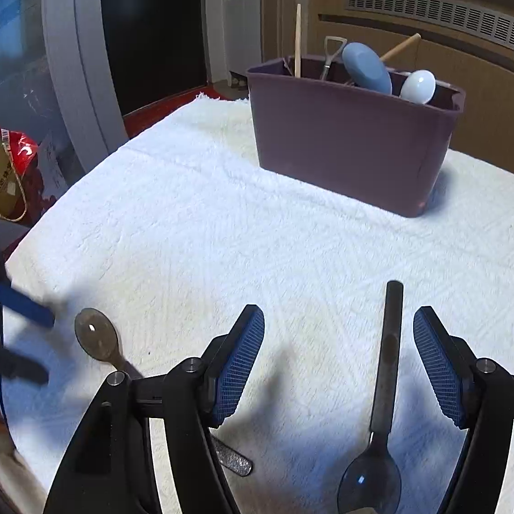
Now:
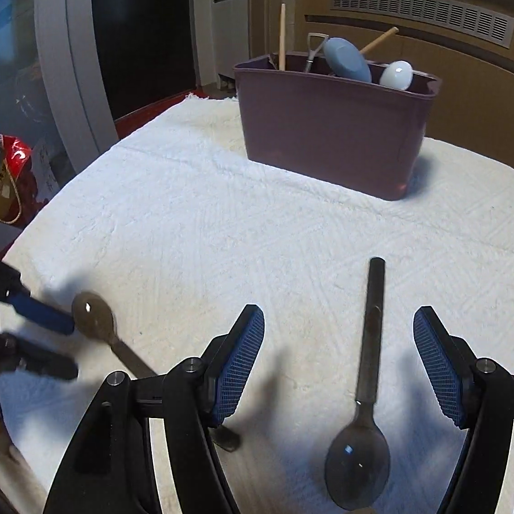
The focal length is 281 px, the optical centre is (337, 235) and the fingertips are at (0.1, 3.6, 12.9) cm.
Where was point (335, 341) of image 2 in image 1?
[350, 369]
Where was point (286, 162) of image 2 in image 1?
[300, 172]
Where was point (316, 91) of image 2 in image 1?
[333, 101]
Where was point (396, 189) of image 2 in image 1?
[414, 206]
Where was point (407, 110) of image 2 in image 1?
[431, 125]
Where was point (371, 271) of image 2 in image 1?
[389, 295]
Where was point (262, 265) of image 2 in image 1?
[275, 286]
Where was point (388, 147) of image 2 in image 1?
[409, 163]
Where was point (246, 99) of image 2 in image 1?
[259, 106]
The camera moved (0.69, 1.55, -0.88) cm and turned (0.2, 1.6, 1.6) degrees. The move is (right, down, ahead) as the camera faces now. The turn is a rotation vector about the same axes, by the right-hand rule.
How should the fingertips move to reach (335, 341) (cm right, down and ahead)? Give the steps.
Same point in image 1: (350, 369)
Lens distortion: too large to triangulate
Estimated depth ≈ 16.2 cm
Right of the camera ≈ -0.1 cm
Down from the camera ≈ 6.5 cm
Offset = (right, down, depth) − fingertips = (-0.1, 6.5, 16.2) − (0.1, 3.6, 12.9) = (-0.2, 2.9, 3.3) cm
Between the fingers? no
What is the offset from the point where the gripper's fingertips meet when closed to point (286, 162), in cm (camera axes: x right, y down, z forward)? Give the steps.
Same point in image 1: (300, 172)
Lens distortion: too large to triangulate
Estimated depth ≈ 27.1 cm
Right of the camera ≈ -5.1 cm
Down from the camera ≈ -7.3 cm
Offset = (right, down, depth) − fingertips = (-5.1, -7.3, 27.1) − (0.1, 3.6, 12.9) = (-5.2, -10.9, 14.2) cm
Between the fingers? no
